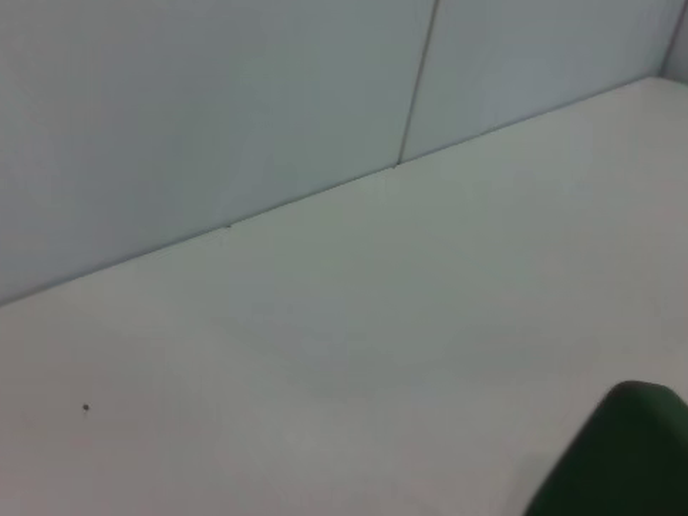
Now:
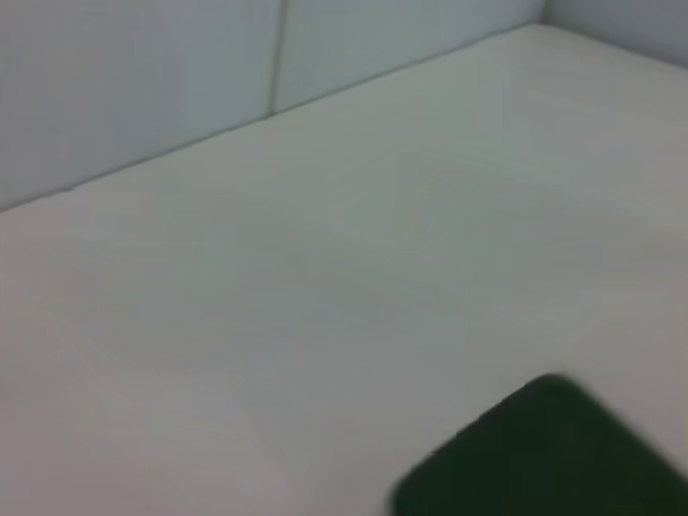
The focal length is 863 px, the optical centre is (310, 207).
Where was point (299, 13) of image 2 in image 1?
[435, 67]
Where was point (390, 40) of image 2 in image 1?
[514, 91]
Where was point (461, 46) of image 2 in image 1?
[581, 97]
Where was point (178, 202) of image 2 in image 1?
[324, 244]
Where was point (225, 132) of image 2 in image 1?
[361, 178]
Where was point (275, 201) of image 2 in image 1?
[412, 247]
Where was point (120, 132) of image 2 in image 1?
[271, 176]
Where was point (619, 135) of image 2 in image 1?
out of view
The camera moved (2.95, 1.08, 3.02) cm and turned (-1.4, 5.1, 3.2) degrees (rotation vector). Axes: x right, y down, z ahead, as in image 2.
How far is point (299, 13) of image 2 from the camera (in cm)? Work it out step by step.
In image 1: (435, 67)
Lens distortion: small
Corrected for the turn = (435, 67) rotated by (1.4, -5.1, -3.2) degrees = (349, 42)
Parallax in x = 349 - 299 = 50 px
Pixels from centre = 349 - 310 = 39 px
Depth = (focal length * move right - pixels from centre * move ahead) / parallax = (863 * 2.95 - 39 * 3.02) / 50 = (2545.85 - 117.78) / 50 = 2428.07 / 50 = 48.6 cm
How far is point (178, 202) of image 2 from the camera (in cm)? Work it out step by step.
In image 1: (324, 244)
Lens distortion: small
Corrected for the turn = (324, 244) rotated by (1.4, -5.1, -3.2) degrees = (249, 224)
Parallax in x = 249 - 178 = 71 px
Pixels from centre = 249 - 310 = -61 px
Depth = (focal length * move right - pixels from centre * move ahead) / parallax = (863 * 2.95 - (-61) * 3.02) / 71 = (2545.85 - (-184.22)) / 71 = 2730.07 / 71 = 38.5 cm
